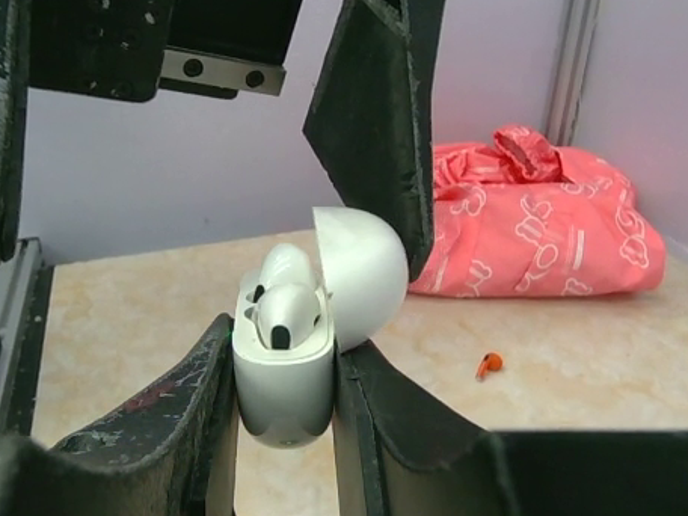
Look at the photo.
- depth at point 497,240: 61 cm
- depth at the white charging case seen at 282,396: 11 cm
- farther object (point 441,397 | point 343,257): Point 441,397
- z offset point 590,367 from point 420,420: 45 cm
- estimated depth of point 684,325: 60 cm
